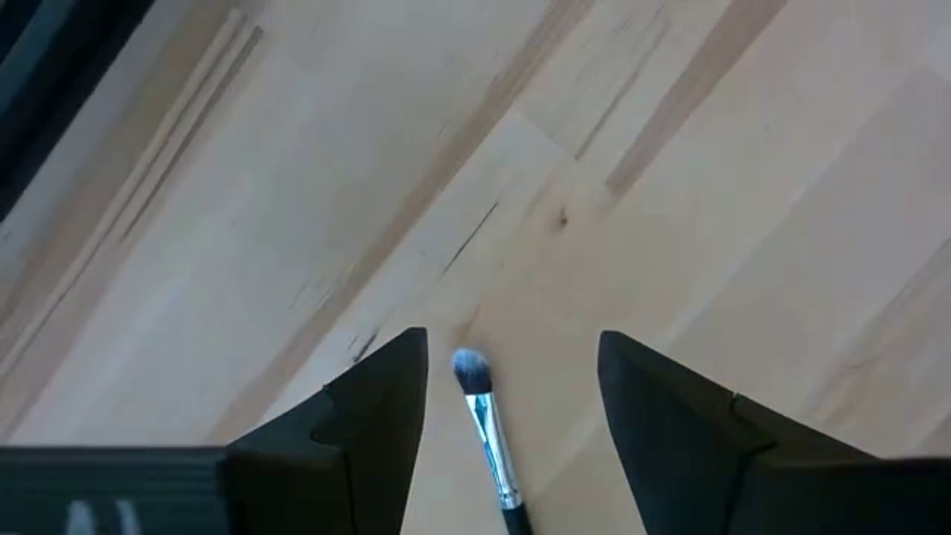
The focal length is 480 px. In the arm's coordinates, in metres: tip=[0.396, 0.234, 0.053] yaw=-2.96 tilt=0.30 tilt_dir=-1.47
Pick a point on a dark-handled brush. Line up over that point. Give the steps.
Dark-handled brush: pixel (482, 416)
Where the gripper would land: (510, 330)
Offset right in the picture ≈ -0.008 m
Offset up in the picture ≈ -0.027 m
Picture right, in the arm's axes = (cos(yaw), sin(yaw)) = (cos(-2.96), sin(-2.96)) = (-0.984, -0.181)
Picture up, in the arm's axes = (-sin(yaw), cos(yaw)) = (0.181, -0.984)
Move = offset right * picture right + offset up * picture up = -0.008 * (-0.984, -0.181) + (-0.027) * (0.181, -0.984) = (0.003, 0.028) m
New position = tip + move = (0.396, 0.234) + (0.003, 0.028) = (0.399, 0.262) m
Distance to move = sqrt(0.003^2 + 0.028^2) = 0.028 m
Lined up already (within 0.02 m)? 0.028 >= 0.02, so no
